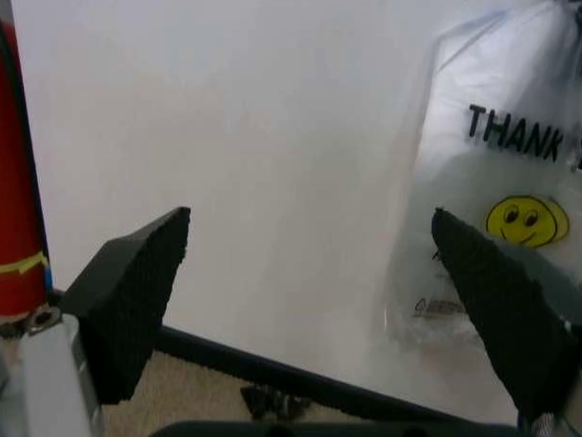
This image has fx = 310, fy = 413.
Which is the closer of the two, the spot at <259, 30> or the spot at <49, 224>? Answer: Should be the spot at <259, 30>.
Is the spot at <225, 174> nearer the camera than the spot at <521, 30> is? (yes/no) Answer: no
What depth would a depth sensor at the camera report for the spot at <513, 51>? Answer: The camera is 0.365 meters from the spot at <513, 51>.
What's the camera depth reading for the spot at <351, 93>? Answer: 0.437 meters from the camera.
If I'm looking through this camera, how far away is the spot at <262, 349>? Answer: Looks like 0.592 meters.
